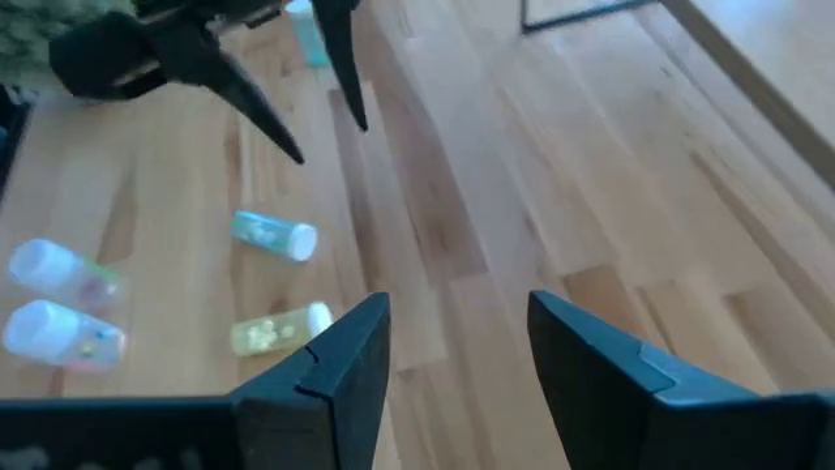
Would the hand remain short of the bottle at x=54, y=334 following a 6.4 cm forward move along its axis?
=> Yes.
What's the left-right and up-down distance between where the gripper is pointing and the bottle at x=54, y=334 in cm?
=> You point straight at the bottle at x=54, y=334 after moving 23.6 cm to the left and 9.0 cm down.
